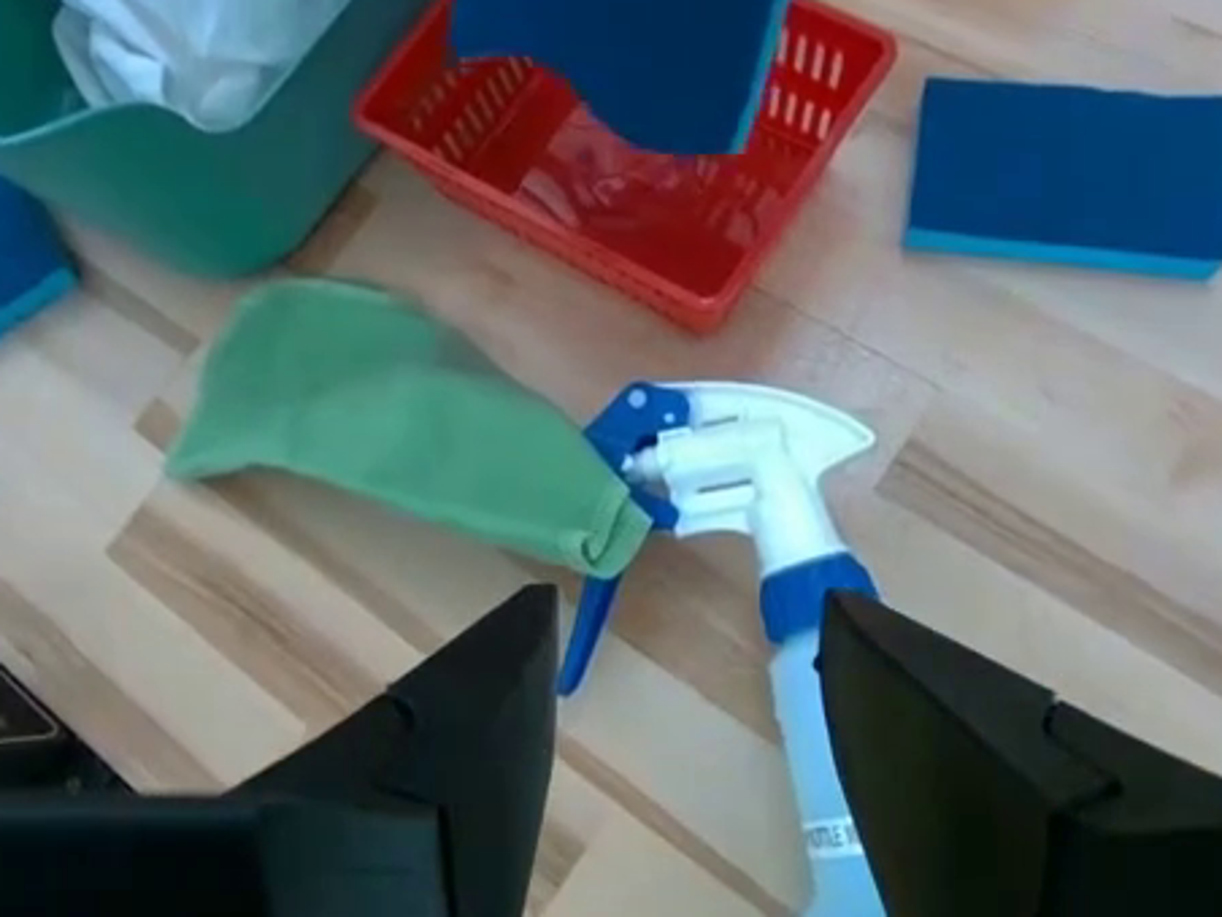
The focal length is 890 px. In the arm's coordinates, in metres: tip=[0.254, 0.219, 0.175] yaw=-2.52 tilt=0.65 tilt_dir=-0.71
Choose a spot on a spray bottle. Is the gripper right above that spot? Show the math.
Spray bottle: at (785, 523)
Going straight down, the gripper lands at: (743, 682)
Error right in the image ~ 0.015 m
Error up in the image ~ 0.041 m
Image right, in the arm's axes = (cos(yaw), sin(yaw)) = (cos(-2.52), sin(-2.52)) = (-0.813, -0.582)
Image up, in the arm's axes = (-sin(yaw), cos(yaw)) = (0.582, -0.813)
Move = error right * image right + error up * image up = 0.015 * (-0.813, -0.582) + 0.041 * (0.582, -0.813) = (0.012, -0.042) m
New position = tip + move = (0.254, 0.219) + (0.012, -0.042) = (0.266, 0.177) m
Distance to move = sqrt(0.012**2 + (-0.042)**2) = 0.044 m
Lined up (within 0.02 m)? 0.044 >= 0.02, so no
